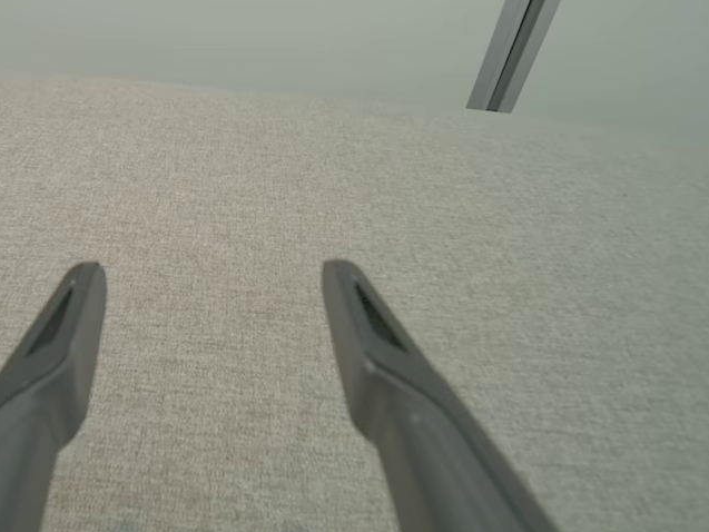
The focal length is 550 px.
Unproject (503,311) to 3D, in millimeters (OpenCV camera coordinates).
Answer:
(59, 18, 243)

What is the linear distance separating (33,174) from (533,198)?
0.268 m

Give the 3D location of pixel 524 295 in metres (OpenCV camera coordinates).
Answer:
(0.070, 0.012, 0.254)

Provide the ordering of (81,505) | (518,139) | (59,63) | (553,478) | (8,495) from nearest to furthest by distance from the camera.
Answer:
(8,495) → (81,505) → (553,478) → (518,139) → (59,63)

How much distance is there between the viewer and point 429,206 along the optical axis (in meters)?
0.294

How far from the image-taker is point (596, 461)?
19.9 cm

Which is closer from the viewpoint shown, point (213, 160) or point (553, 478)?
point (553, 478)

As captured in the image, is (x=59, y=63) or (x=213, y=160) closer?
(x=213, y=160)

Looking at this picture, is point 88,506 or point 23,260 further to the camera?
point 23,260

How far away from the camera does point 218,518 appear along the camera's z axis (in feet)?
0.507

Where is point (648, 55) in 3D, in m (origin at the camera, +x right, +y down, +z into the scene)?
(0.355, -0.261, 0.743)

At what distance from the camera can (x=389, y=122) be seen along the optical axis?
0.386 meters

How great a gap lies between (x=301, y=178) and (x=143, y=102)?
0.461ft

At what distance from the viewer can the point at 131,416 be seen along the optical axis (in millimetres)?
169

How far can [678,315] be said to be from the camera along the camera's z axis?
267mm

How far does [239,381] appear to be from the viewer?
0.188m

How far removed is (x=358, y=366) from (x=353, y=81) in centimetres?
65.3

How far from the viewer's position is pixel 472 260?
10.44 inches

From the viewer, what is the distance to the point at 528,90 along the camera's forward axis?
0.757 m

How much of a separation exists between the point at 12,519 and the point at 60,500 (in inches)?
4.06

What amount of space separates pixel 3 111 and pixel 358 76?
18.37 inches

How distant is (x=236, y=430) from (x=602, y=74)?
734mm

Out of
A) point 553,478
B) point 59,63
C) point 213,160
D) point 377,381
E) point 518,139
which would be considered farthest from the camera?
point 59,63
